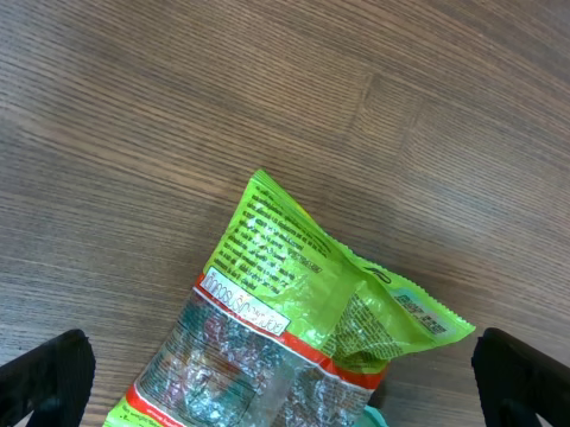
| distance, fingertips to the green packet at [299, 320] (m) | 0.10 |
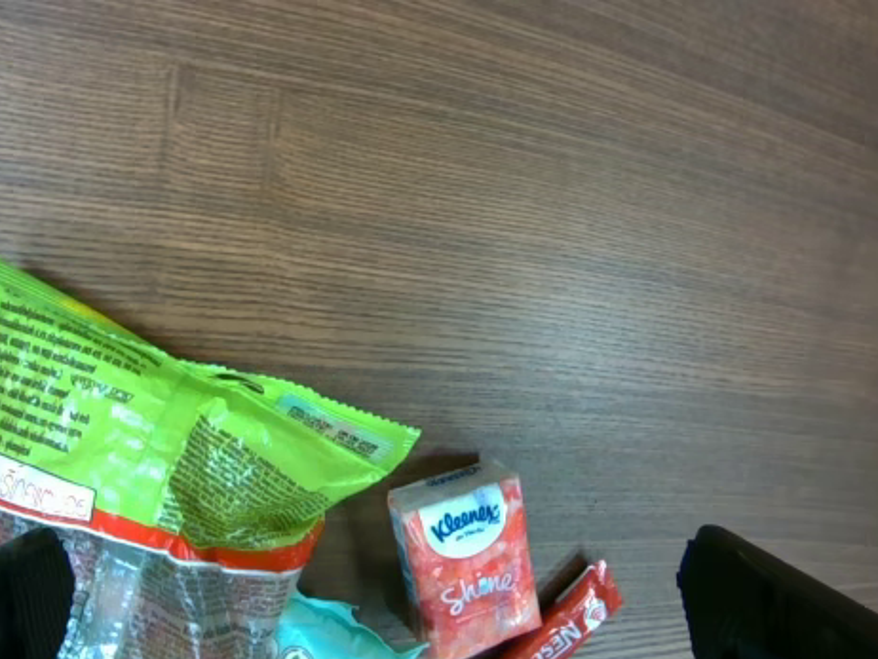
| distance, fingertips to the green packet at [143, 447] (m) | 0.11 |
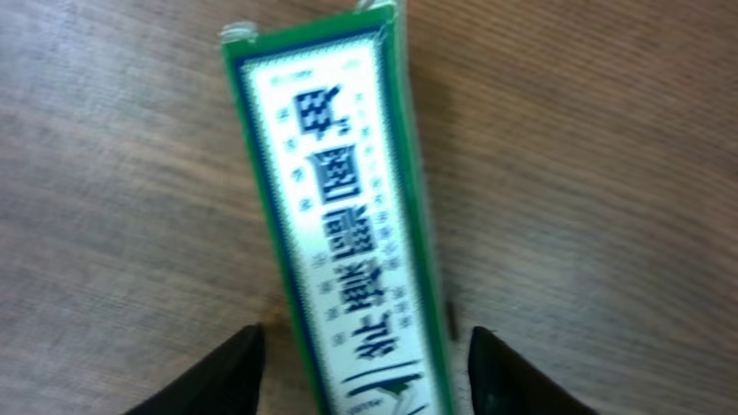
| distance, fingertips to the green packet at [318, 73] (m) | 0.07 |
